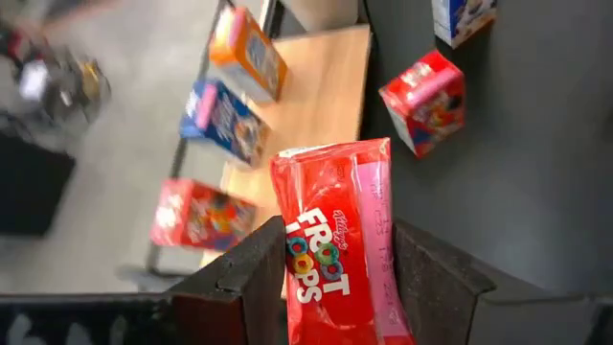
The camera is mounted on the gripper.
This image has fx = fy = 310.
approx. length of the orange box seen at (243, 54): 13 cm.
true distance the blue box seen at (220, 123) to the orange box seen at (243, 54): 10 cm.
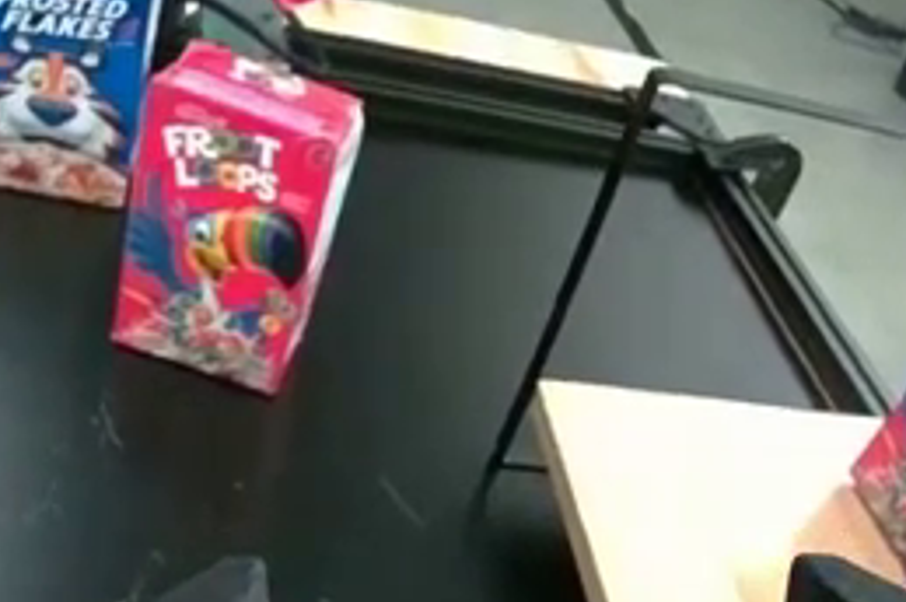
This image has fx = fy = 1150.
approx. length of the pink box seen at (250, 145): 13 cm.
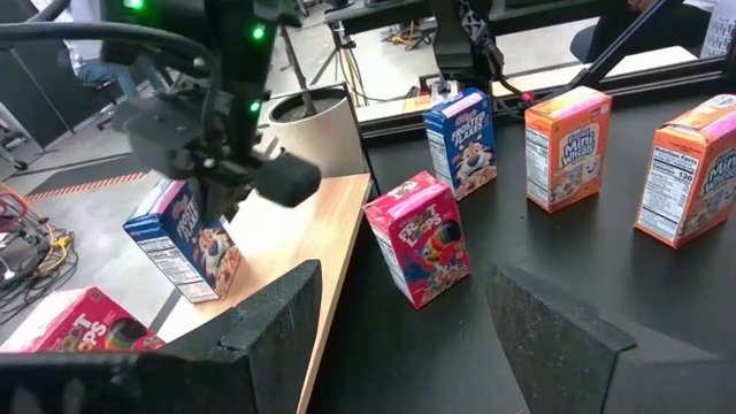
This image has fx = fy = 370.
approx. length of the blue cereal box seen at (458, 119): 13 cm.
